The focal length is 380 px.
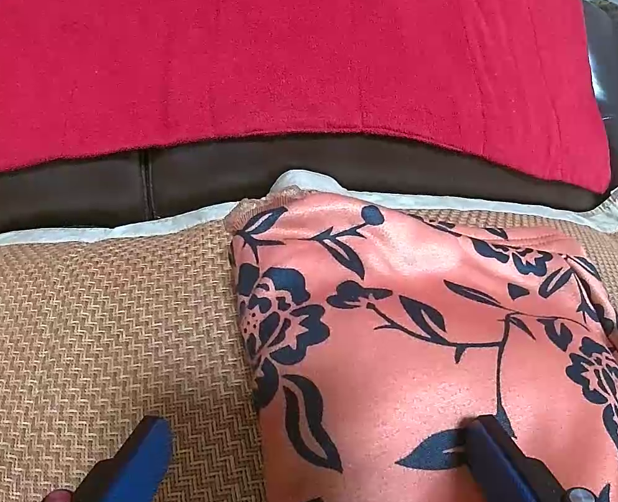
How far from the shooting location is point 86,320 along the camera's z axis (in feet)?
0.675

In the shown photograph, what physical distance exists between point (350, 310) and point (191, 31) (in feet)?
1.095

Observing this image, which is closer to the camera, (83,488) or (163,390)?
(83,488)

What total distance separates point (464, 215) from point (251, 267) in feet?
0.875

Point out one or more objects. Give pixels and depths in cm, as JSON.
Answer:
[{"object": "woven mat", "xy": [38, 346], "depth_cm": 18.5}, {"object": "floral garment", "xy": [442, 371], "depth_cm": 11.2}, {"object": "red towel", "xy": [281, 29], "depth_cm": 34.2}]

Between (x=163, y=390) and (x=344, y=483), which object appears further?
(x=163, y=390)

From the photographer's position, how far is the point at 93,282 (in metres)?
0.232

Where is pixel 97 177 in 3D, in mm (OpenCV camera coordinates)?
(-210, -81, 335)

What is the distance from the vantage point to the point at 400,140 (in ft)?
1.259

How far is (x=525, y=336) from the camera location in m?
0.124

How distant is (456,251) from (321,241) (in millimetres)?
71

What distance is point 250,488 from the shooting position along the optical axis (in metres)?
0.140

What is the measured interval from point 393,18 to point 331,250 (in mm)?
338

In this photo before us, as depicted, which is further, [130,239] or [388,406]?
[130,239]

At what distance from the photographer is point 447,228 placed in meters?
0.198

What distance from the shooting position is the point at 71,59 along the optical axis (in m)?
0.294

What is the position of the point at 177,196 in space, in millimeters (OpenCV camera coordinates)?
(-129, -57, 360)

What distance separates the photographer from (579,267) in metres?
0.174
